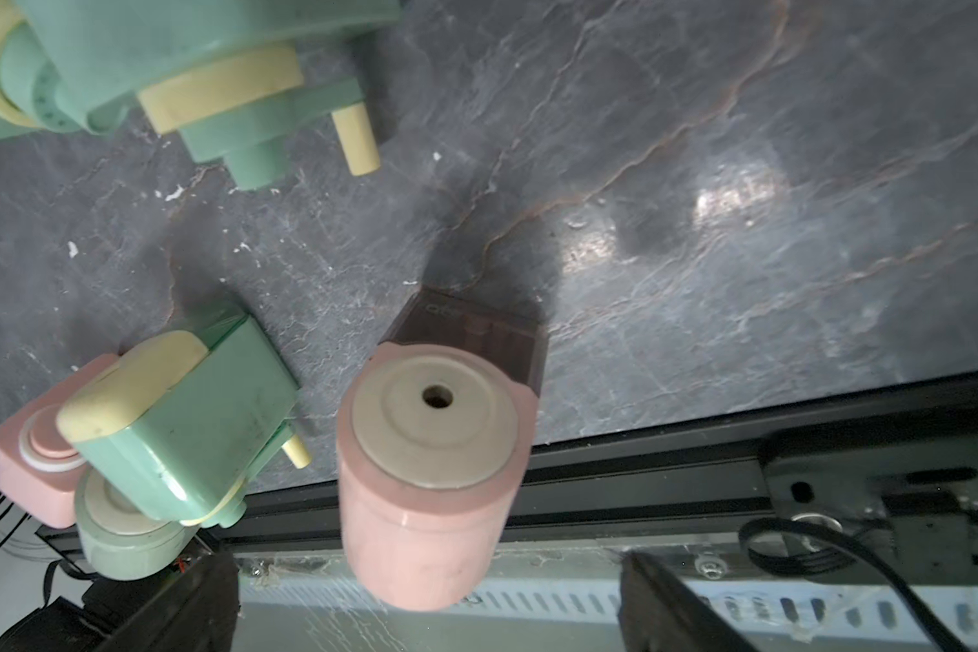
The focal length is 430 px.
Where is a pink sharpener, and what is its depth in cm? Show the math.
Pixel: (437, 415)
Edges: (337, 424), (520, 481)
Apparent size = √((520 - 337)² + (481 - 424)²) = 192 px
Actual size ≈ 5.1 cm
Depth = focal length · actual size / apparent size = 430 · 5.1 / 192 = 11.4 cm
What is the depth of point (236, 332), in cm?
20.8
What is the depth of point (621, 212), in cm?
13.9
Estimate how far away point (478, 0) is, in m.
0.123
